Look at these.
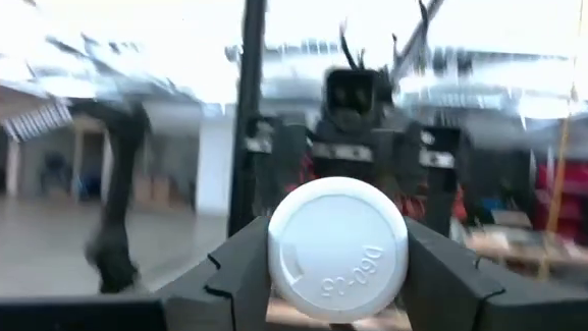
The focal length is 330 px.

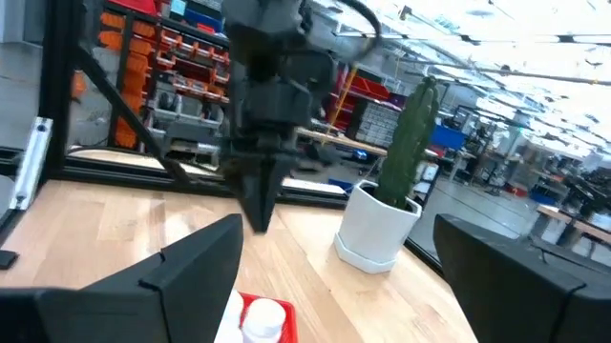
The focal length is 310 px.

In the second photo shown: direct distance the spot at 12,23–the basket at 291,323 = 5.89 m
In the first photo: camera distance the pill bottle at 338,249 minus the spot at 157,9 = -3.38 m
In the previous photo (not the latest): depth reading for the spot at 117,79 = 4.32 m
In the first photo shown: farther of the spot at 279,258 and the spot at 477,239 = the spot at 477,239
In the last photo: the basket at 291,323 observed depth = 0.33 m
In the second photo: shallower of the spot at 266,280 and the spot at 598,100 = the spot at 266,280
